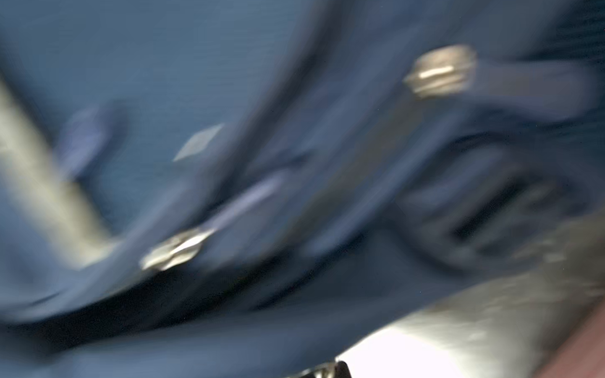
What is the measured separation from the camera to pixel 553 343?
0.114 meters

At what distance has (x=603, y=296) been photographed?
0.356ft

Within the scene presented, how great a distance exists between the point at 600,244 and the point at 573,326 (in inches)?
1.42

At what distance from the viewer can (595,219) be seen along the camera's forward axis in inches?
4.38

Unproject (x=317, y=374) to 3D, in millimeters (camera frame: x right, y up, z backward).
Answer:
(5, -51, -78)

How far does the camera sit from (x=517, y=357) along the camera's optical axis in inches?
4.64

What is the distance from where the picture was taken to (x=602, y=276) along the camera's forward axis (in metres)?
0.109

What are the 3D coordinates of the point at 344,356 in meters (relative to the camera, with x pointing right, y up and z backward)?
(0.023, -0.084, -0.144)

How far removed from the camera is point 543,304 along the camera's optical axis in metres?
0.116

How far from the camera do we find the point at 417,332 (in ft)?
0.436

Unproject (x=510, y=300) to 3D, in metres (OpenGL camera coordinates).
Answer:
(0.097, -0.049, -0.120)

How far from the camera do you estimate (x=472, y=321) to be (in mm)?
125

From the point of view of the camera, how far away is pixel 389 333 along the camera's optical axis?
13.7cm
